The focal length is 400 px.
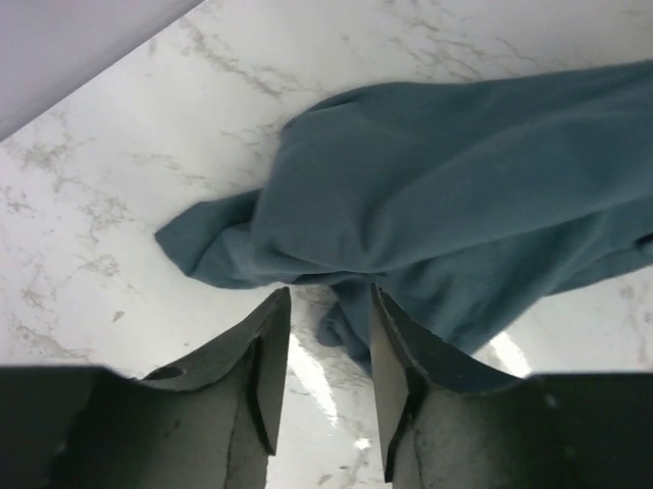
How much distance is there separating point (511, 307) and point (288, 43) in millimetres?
291

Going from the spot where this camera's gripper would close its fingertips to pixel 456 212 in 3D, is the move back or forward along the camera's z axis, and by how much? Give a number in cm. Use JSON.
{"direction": "forward", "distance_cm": 8.8}

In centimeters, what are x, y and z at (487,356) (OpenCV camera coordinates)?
(13.8, 9.9, 35.6)

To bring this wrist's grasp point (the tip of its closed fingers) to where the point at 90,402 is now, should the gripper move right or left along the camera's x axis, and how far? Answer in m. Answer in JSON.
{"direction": "left", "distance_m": 0.019}

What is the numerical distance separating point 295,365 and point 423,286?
0.130 m

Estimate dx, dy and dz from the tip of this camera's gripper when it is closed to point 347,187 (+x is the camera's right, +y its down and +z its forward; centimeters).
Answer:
(1.2, -5.7, 11.7)

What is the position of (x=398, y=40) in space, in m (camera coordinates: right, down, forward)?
(0.057, -0.176, 0.341)

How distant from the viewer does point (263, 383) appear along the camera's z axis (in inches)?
3.69

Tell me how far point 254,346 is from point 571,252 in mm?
312

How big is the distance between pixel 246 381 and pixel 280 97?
0.303m

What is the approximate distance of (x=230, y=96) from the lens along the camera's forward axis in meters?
0.335

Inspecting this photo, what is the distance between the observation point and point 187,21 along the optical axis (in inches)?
13.01

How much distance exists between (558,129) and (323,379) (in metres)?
0.259

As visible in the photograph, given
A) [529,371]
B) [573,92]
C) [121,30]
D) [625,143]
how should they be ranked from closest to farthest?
[625,143]
[573,92]
[121,30]
[529,371]

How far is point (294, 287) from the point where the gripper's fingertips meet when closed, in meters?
0.198

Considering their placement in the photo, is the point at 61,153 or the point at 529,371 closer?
the point at 61,153

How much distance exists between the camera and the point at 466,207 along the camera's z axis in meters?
0.236

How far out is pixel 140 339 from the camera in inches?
13.34

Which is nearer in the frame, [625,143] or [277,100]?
[625,143]

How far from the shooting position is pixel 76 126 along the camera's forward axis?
1.079 ft

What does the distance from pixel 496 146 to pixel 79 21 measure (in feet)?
0.973

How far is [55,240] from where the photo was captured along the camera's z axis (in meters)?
0.332

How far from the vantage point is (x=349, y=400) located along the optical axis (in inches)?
13.82

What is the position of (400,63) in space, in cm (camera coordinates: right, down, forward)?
(5.8, -15.7, 34.1)

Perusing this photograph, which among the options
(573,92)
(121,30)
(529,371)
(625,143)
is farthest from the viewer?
(529,371)

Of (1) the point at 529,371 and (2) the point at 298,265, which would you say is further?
(1) the point at 529,371

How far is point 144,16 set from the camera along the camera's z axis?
0.315m
